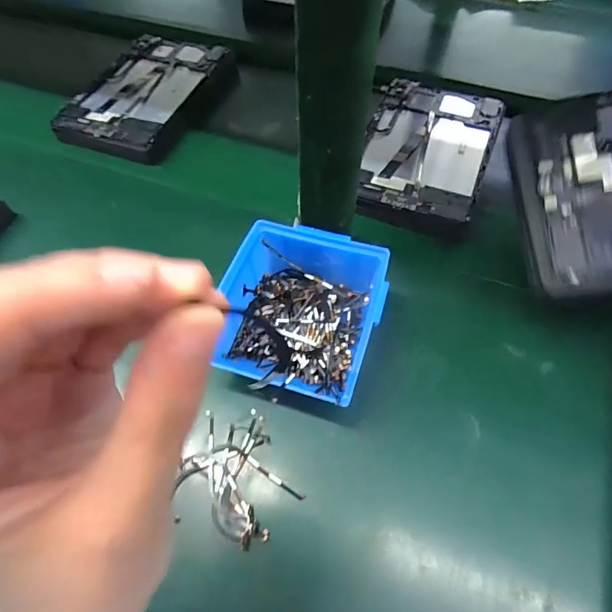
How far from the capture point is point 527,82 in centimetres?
79.9

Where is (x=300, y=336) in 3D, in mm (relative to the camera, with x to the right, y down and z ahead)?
(-5, 26, 339)

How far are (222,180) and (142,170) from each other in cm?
9.5

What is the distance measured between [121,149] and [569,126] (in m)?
0.469

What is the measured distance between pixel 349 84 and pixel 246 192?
26.3 centimetres

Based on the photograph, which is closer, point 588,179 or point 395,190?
point 588,179

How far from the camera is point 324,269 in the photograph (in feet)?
1.255

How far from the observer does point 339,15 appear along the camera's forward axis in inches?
9.35

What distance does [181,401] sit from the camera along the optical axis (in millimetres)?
87

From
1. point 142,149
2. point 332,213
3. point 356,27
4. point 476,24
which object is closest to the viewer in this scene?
point 356,27

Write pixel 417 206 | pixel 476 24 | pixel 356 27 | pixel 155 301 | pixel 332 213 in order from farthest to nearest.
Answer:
pixel 476 24
pixel 417 206
pixel 332 213
pixel 356 27
pixel 155 301

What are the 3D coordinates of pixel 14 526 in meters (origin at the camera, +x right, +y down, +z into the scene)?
(-0.062, 0.047, 0.085)

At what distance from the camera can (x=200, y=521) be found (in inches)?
11.29

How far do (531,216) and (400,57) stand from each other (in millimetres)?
689

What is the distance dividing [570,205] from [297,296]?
0.218 meters

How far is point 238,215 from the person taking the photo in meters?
0.495

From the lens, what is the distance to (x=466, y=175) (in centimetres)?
44.7

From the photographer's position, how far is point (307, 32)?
9.33 inches

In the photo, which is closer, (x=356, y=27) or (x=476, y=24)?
(x=356, y=27)

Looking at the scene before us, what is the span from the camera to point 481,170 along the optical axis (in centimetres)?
45.7

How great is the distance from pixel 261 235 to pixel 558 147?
0.242 metres

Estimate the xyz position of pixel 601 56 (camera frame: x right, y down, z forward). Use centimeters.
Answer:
(54.1, -45.8, 73.3)

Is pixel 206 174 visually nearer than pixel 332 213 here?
No
